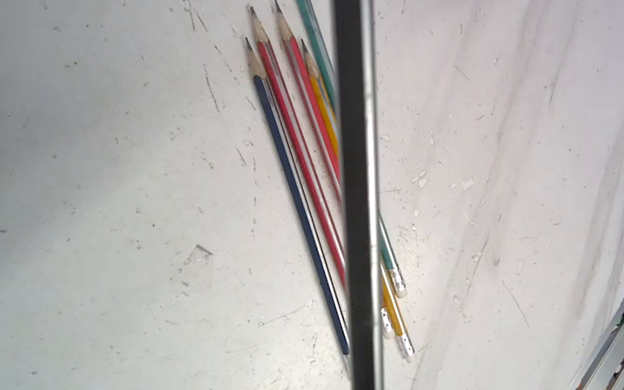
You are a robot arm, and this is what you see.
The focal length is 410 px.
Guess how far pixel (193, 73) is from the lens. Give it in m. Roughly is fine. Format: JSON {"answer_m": 0.21}
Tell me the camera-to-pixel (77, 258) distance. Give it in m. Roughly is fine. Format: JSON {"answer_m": 0.20}
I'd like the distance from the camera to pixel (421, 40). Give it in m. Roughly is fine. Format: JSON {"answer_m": 0.25}
